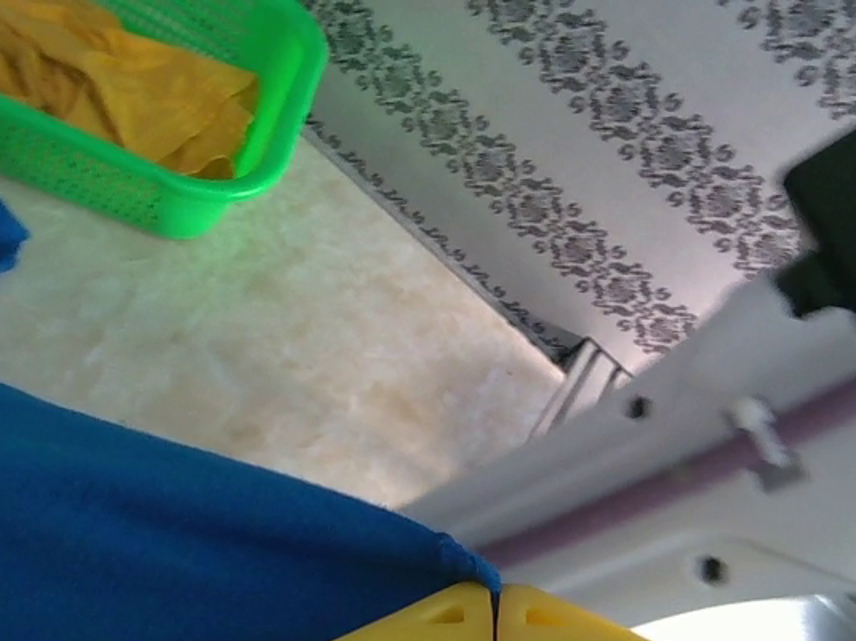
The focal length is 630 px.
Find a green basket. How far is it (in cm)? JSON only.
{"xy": [189, 205], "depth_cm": 42.5}
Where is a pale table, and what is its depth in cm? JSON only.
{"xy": [309, 352], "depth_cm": 49.3}
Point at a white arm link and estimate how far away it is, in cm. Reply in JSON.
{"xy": [741, 360], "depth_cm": 11.9}
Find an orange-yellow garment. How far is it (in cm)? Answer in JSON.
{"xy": [133, 88], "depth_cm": 48.5}
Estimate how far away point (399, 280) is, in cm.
57.8
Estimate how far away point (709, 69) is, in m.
0.482
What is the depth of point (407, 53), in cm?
58.1
